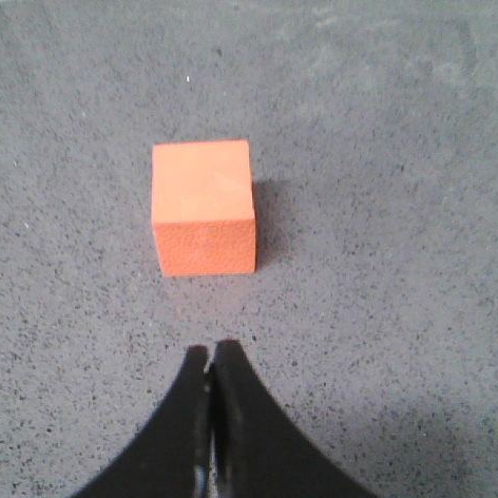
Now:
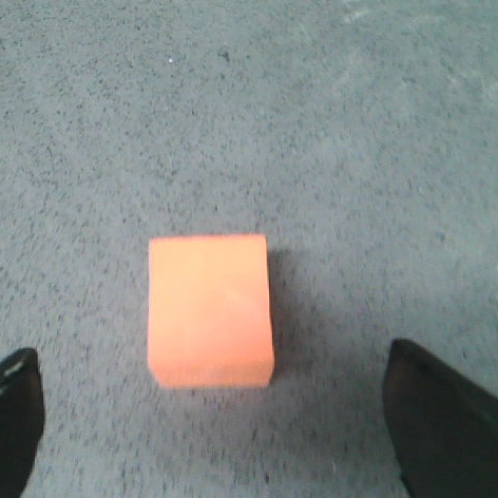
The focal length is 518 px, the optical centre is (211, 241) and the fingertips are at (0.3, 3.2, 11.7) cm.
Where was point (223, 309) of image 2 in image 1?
[213, 187]
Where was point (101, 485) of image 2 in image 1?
[112, 346]
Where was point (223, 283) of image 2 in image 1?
[213, 170]
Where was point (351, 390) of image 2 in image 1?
[326, 275]
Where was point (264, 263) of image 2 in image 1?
[247, 158]
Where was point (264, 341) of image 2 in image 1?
[247, 207]
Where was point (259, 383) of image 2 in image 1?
[247, 270]
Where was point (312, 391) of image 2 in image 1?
[293, 277]
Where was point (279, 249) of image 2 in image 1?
[263, 180]
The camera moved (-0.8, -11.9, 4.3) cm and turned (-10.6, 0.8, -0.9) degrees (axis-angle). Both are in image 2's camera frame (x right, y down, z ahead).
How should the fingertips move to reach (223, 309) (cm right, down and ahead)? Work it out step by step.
In image 1: (213, 187)
Lens distortion: small
Without the rotation = (213, 187) rotated by (10.6, -0.8, 0.9) degrees = (207, 87)
Disparity in y = 87 - 309 = -222 px
Pixels from centre = 87 - 241 = -154 px
Depth = (focal length * move down - pixels from centre * move ahead) / disparity = (518 * (-11.9) - (-154) * 4.3) / (-222) = (-6164.2 - (-662.2)) / (-222) = -5502 / (-222) = 24.8 cm
Right of the camera = (x - centre x) * depth / focal length = (223 - 211) * 24.8 / 518 = 0.6 cm
Down from the camera = (y - centre y) * depth / focal length = (309 - 241) * 24.8 / 518 = 3.3 cm
Offset = (right, down, depth) - fingertips = (0.6, 3.3, 24.8) - (0.3, 3.2, 11.7) = (0.3, 0.1, 13.1) cm
Between the fingers? no
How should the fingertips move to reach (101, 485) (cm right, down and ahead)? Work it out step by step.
In image 1: (112, 346)
Lens distortion: small
Without the rotation = (112, 346) rotated by (10.6, -0.8, 0.9) degrees = (106, 247)
Disparity in y = 247 - 485 = -238 px
Pixels from centre = 247 - 241 = 6 px
Depth = (focal length * move down - pixels from centre * move ahead) / disparity = (518 * (-11.9) - 6 * 4.3) / (-238) = (-6164.2 - 25.8) / (-238) = -6190 / (-238) = 26.0 cm
Right of the camera = (x - centre x) * depth / focal length = (101 - 211) * 26.0 / 518 = -5.5 cm
Down from the camera = (y - centre y) * depth / focal length = (485 - 241) * 26.0 / 518 = 12.2 cm
Offset = (right, down, depth) - fingertips = (-5.5, 12.2, 26.0) - (0.3, 3.2, 11.7) = (-5.8, 9.0, 14.3) cm
Between the fingers? no
